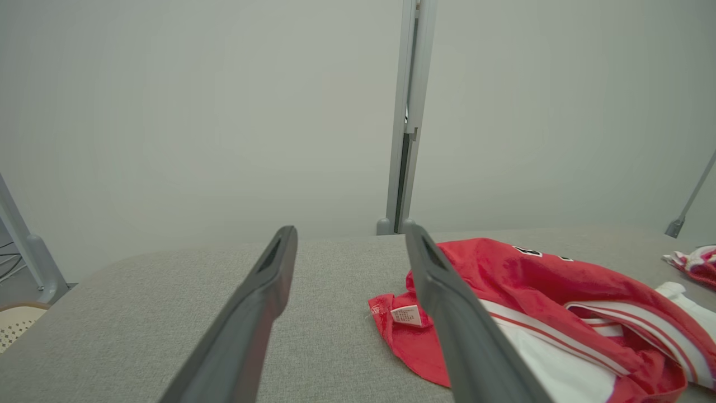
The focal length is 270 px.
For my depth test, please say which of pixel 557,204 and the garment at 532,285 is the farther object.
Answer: pixel 557,204
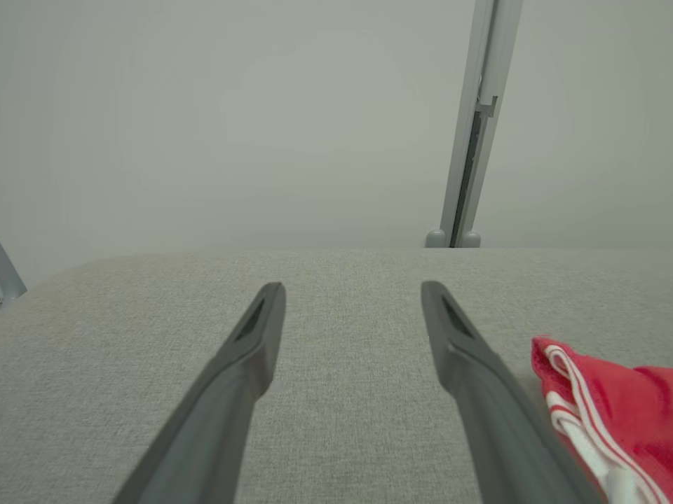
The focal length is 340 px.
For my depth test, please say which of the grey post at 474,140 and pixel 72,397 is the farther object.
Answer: grey post at 474,140
